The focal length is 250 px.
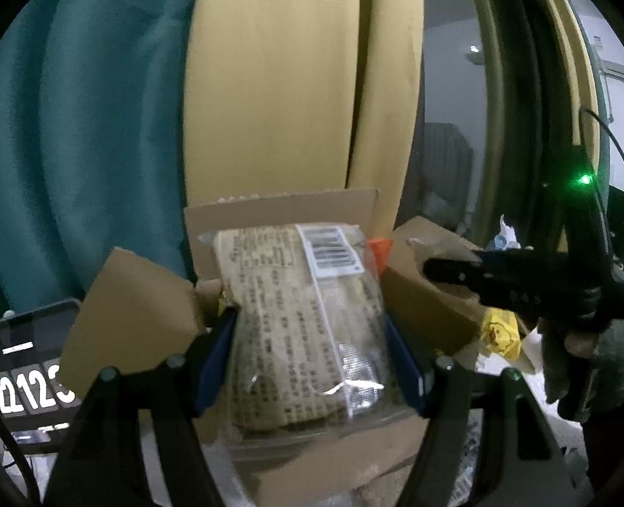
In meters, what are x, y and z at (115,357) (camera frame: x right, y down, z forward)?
(-0.132, 0.072, 0.120)

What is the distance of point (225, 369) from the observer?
89 mm

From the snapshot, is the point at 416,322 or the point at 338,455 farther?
the point at 416,322

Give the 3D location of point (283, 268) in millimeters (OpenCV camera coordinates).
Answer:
(-14, 7, 120)

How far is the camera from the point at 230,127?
0.743ft

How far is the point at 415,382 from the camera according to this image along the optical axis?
7.3cm

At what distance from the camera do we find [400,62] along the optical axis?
23.2 cm

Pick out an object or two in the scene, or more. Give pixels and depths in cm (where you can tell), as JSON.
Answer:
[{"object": "teal curtain", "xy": [86, 128]}, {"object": "open cardboard box", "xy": [135, 308], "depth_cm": 17.7}, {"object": "barcode label", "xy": [331, 251], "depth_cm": 12.7}, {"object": "yellow wrapper", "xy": [499, 332], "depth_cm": 29.0}]

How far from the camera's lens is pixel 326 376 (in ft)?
0.304

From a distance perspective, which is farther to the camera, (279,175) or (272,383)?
(279,175)

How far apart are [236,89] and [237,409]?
264mm

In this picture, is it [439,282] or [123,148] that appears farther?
[123,148]

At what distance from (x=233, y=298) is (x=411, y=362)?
82mm

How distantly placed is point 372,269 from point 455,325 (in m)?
0.209

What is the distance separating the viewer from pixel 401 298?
0.340m

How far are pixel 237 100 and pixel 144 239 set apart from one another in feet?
0.671

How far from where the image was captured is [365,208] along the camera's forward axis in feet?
1.153

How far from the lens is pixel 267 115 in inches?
9.20
